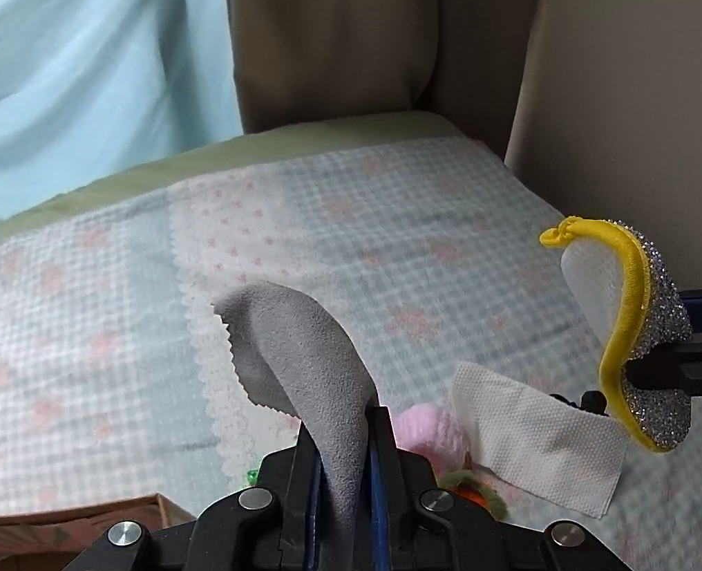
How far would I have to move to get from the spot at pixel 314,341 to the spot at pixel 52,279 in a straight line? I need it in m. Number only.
0.559
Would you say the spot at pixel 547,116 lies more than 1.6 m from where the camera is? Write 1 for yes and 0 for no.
0
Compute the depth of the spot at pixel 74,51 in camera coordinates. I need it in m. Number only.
0.625
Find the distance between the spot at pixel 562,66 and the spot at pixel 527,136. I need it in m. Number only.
0.183
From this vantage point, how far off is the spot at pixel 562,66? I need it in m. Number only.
0.625
